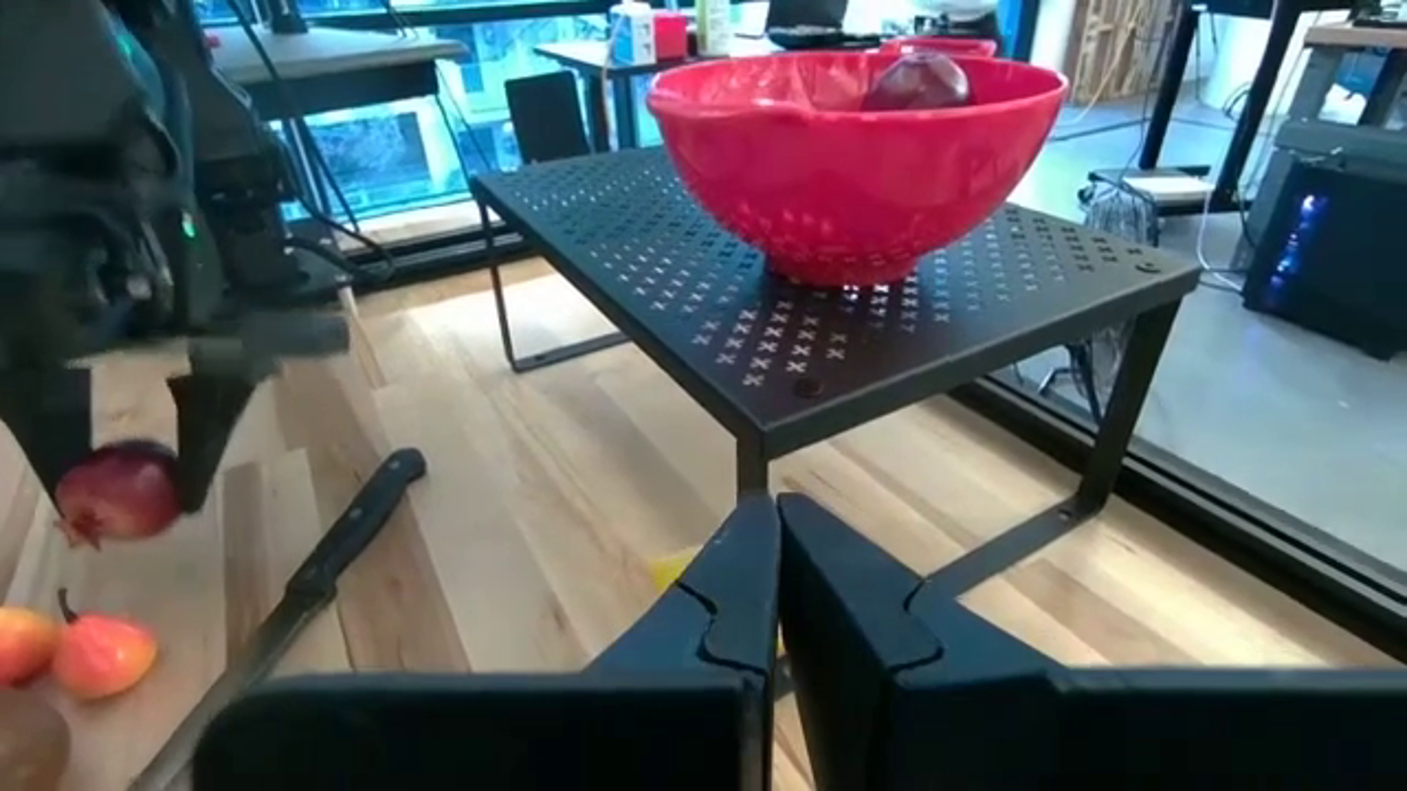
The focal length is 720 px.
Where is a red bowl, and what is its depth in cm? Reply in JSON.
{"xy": [856, 132], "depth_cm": 20.6}
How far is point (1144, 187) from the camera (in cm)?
292.9
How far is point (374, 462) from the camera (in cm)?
41.7
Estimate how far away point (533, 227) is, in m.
0.34
